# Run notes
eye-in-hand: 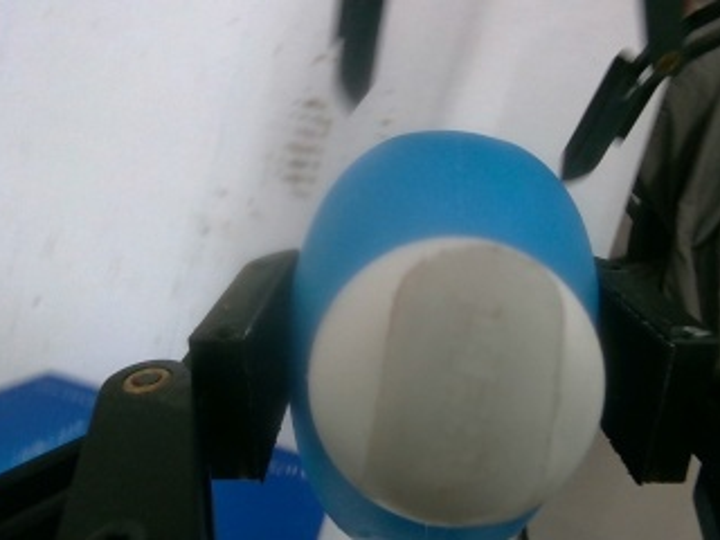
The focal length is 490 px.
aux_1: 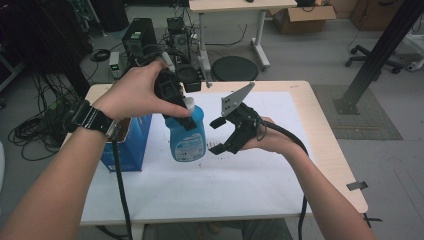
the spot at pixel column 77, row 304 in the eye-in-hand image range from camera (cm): 39
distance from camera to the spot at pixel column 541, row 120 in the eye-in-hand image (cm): 35
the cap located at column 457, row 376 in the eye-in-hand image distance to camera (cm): 7
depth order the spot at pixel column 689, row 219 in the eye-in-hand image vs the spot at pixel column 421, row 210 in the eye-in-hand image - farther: spot at pixel column 689, row 219 in the eye-in-hand image
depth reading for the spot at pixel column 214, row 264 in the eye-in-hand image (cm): 38
